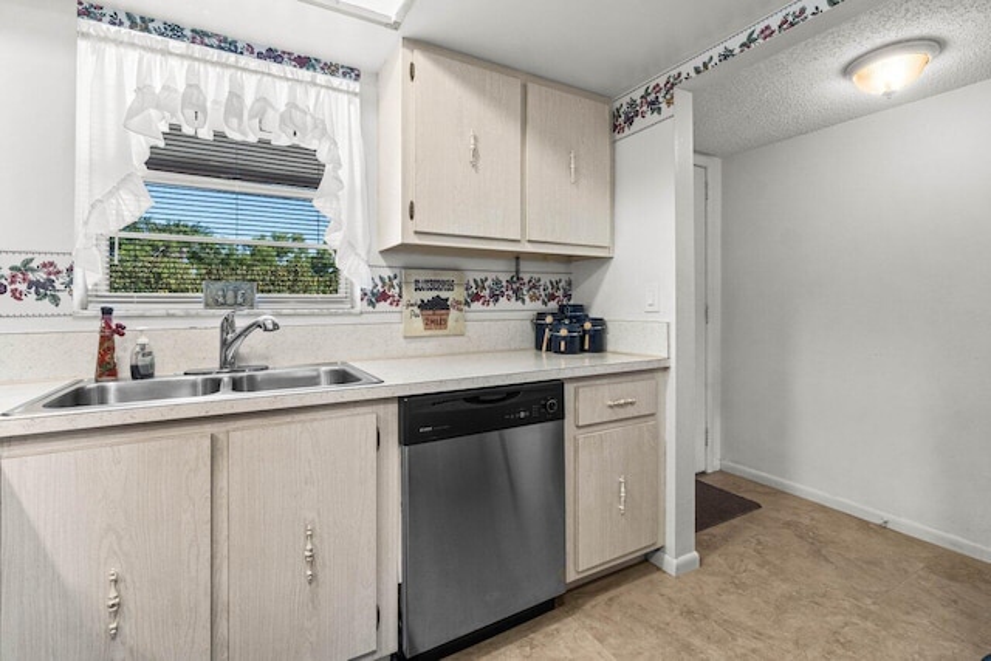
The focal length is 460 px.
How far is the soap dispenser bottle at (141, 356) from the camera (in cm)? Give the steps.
Edges: (142, 333), (142, 379)
True size ≈ 15.8 cm
Size in the image = 379 - 333 = 46 px
Distance = focal length · true size / size in the image = 460 · 15.8 / 46 = 158.0 cm
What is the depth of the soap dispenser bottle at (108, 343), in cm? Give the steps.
Edges: (112, 307), (105, 381)
True size ≈ 24.8 cm
Size in the image = √((112 - 105)² + (381 - 307)²) = 74 px
Distance = focal length · true size / size in the image = 460 · 24.8 / 74 = 154.2 cm
